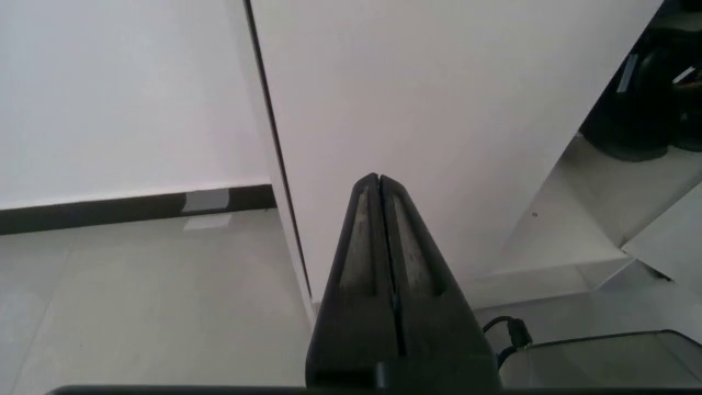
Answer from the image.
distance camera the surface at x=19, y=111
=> ~399 mm
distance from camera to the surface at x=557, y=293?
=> ~489 mm
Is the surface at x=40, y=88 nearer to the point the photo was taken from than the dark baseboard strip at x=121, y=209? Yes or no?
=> yes
